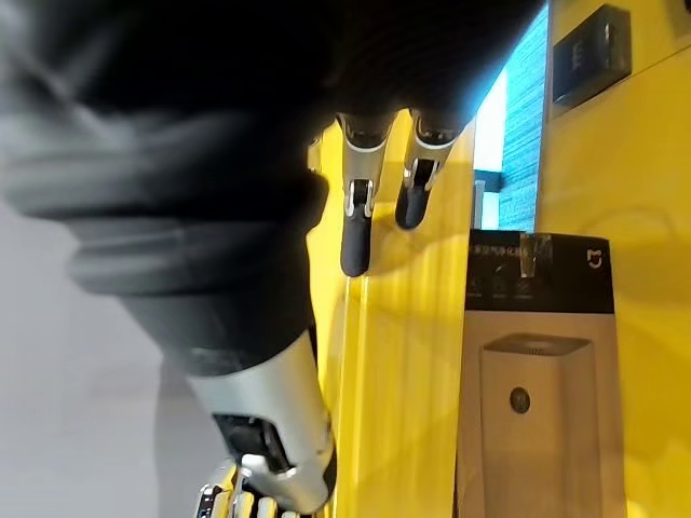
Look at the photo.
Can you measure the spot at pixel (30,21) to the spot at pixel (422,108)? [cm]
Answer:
7.0 centimeters.
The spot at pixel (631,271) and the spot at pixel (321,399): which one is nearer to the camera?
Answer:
The spot at pixel (321,399).
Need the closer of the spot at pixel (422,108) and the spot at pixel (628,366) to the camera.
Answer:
The spot at pixel (422,108).
